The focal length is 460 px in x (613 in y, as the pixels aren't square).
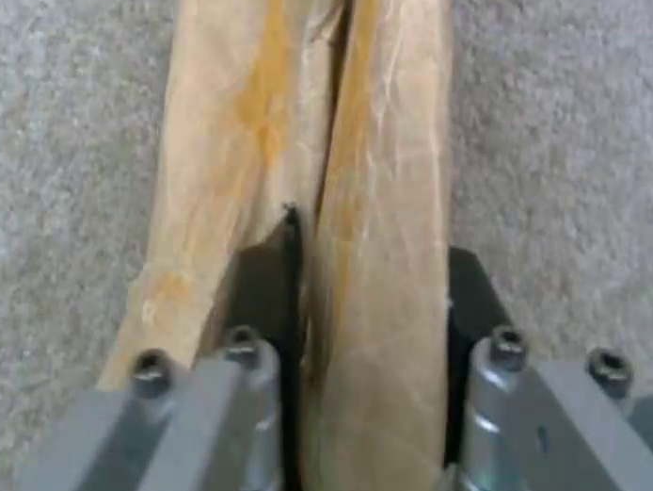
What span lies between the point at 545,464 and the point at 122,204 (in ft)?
0.388

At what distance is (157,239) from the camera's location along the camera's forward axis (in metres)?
0.128

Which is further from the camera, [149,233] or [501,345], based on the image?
[149,233]

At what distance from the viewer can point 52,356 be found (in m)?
0.129

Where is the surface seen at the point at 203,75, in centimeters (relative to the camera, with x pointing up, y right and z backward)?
(3.6, -3.5, -13.0)

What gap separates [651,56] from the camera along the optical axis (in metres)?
0.153

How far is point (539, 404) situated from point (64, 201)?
5.13 inches

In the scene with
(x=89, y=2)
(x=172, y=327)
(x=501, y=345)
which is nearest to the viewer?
(x=501, y=345)

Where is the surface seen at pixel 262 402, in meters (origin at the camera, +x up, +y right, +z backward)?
(-0.021, -0.011, -0.080)

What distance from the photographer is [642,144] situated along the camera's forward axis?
148 mm

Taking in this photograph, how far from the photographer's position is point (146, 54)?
0.141 meters

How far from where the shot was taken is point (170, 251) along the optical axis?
0.122 meters

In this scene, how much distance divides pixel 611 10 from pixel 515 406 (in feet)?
0.411

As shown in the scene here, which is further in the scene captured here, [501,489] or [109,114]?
[109,114]

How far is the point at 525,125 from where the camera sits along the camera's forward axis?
0.147m

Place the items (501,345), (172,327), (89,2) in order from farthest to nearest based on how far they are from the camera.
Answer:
(89,2) > (172,327) > (501,345)

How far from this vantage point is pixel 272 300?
95mm

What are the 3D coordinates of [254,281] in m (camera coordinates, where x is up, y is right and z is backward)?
(-0.006, -0.016, -0.099)

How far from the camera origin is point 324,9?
125mm

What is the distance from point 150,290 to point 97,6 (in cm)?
7.3

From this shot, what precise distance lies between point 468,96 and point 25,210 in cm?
13.7

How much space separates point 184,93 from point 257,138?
2.4cm

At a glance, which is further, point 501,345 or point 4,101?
point 4,101
